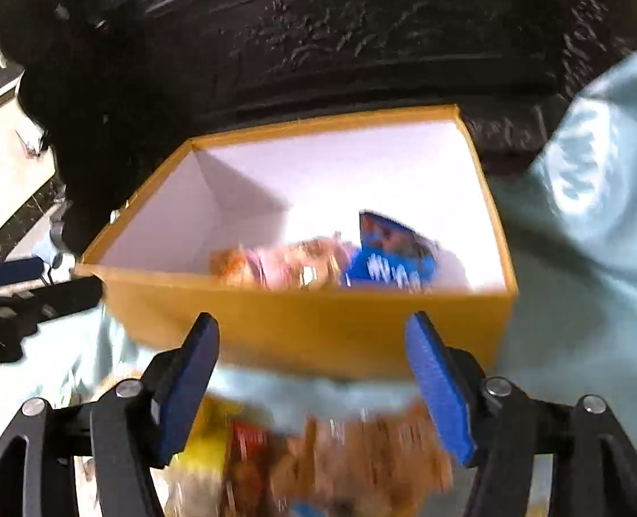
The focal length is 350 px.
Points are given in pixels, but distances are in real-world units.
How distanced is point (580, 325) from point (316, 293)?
0.234m

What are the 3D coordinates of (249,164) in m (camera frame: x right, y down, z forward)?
(-0.084, -0.113, 0.410)

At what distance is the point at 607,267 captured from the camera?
0.243 metres

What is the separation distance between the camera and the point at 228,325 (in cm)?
23.4

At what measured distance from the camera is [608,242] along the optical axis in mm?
232

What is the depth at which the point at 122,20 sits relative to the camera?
345 millimetres

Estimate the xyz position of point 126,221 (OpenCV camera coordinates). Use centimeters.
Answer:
(-19.0, -3.4, 31.1)

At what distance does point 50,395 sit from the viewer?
0.296 m

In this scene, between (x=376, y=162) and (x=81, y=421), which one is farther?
(x=376, y=162)

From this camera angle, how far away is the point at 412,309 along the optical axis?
0.177 m

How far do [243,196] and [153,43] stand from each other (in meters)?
0.250

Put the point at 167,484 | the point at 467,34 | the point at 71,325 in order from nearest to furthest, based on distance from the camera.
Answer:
the point at 167,484, the point at 467,34, the point at 71,325

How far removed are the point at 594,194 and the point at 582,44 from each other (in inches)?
6.12

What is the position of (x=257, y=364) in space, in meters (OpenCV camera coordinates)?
(-0.049, 0.087, 0.277)

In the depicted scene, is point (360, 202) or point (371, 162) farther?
point (360, 202)

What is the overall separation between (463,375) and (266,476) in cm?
18.0

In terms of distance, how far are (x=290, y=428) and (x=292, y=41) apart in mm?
394

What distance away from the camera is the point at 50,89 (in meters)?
0.328

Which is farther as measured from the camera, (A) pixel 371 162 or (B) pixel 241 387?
(A) pixel 371 162

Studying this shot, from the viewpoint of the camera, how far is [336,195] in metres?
0.416

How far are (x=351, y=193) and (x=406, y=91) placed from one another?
0.455 ft

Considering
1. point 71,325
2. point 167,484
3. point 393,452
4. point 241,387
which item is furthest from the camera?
point 71,325

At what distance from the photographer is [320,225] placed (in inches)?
16.12
